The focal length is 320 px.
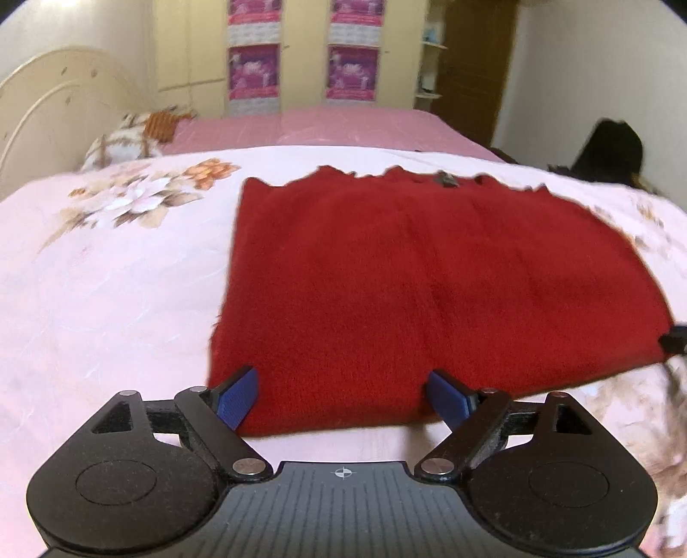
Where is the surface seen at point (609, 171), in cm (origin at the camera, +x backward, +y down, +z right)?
(-158.1, -91.8, 185.9)

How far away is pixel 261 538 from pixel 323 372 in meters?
0.112

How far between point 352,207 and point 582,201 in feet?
1.395

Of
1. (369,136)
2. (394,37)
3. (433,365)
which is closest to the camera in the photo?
(433,365)

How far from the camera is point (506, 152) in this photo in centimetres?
301.3

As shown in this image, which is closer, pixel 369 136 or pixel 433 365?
pixel 433 365

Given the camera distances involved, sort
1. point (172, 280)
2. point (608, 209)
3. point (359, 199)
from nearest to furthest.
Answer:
1. point (172, 280)
2. point (359, 199)
3. point (608, 209)

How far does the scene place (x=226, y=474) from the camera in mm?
60

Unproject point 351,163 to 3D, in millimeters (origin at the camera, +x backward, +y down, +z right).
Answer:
(-377, -171, 7)

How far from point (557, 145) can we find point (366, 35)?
190.7 cm

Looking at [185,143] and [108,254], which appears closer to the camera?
[108,254]

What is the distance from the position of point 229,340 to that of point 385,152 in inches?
14.63

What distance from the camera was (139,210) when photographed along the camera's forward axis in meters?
0.278

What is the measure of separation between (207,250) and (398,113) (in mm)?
1787

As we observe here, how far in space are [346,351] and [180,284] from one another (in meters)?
0.131

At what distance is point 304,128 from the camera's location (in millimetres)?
1283

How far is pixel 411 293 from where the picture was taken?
0.192 m

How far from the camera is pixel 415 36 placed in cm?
183.4

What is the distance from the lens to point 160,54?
1537 millimetres

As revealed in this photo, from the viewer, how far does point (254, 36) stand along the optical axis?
1.656 m

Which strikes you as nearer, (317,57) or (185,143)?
(185,143)

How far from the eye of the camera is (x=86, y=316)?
0.173 m

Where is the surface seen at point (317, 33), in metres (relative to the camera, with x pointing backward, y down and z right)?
(-1.736, -1.938, -0.207)
